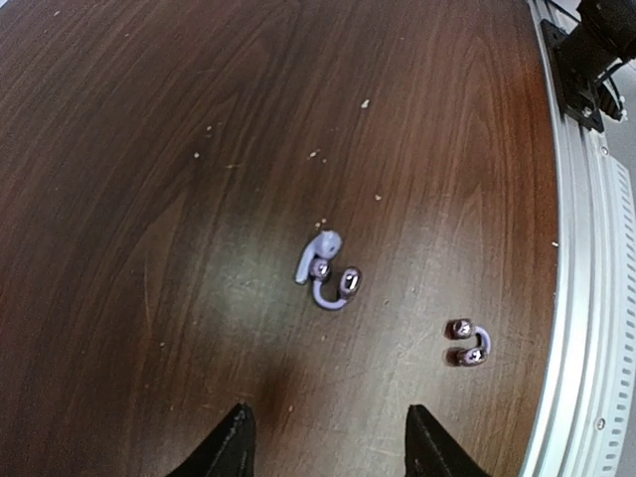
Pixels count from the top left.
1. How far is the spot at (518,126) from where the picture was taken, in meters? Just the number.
0.255
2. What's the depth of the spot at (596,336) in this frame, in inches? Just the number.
8.3
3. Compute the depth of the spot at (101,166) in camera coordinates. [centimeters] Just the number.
18.5
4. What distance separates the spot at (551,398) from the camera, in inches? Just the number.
7.5
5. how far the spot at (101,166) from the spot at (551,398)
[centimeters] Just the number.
35.4
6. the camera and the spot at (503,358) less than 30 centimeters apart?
yes
